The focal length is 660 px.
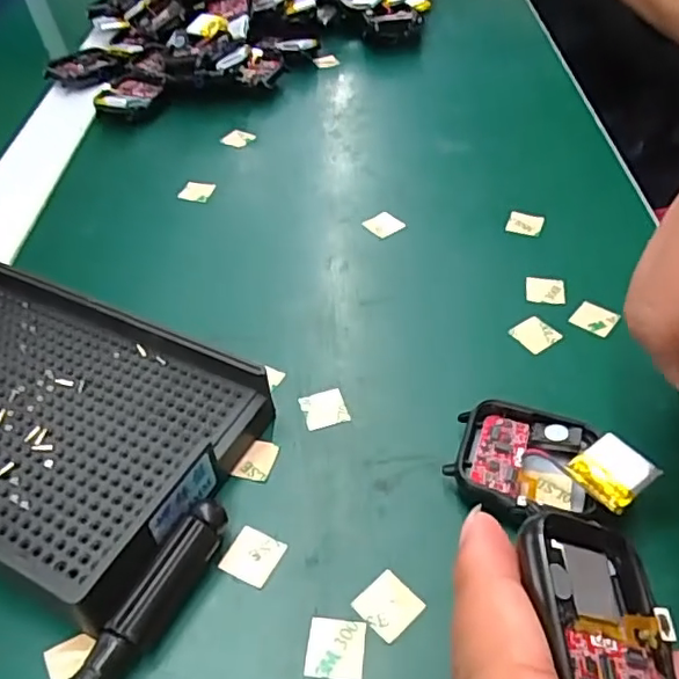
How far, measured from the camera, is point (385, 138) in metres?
0.368

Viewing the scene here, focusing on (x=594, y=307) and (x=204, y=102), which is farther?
(x=204, y=102)

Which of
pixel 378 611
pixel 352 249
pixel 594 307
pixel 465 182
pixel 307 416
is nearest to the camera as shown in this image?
pixel 378 611

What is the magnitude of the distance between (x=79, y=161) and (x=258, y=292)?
0.157m

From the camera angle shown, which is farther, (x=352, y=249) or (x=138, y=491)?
(x=352, y=249)

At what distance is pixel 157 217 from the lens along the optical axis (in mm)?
322

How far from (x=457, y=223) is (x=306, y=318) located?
9.4cm

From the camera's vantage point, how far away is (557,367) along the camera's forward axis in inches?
9.70

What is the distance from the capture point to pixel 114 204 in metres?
0.329

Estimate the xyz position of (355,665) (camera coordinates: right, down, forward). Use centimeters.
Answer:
(0.4, 8.6, 17.3)

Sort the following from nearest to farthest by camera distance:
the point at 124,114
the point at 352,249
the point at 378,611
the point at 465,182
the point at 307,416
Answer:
the point at 378,611 < the point at 307,416 < the point at 352,249 < the point at 465,182 < the point at 124,114

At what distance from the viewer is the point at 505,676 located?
0.112m

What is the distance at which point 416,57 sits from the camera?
0.446 m

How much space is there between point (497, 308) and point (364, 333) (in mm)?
56

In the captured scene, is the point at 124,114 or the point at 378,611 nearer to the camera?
the point at 378,611

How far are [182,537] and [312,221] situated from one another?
6.95 inches

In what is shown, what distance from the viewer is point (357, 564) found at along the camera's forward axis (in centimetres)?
19.2

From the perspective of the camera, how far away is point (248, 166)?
35.6cm

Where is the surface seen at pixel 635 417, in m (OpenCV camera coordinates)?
(0.102, 0.027, 0.226)

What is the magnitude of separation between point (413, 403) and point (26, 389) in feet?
0.443

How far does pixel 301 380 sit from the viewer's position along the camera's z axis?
0.243 m

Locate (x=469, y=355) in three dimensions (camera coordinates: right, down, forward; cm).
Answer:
(5.0, 0.6, 25.2)

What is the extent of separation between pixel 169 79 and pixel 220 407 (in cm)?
25.8
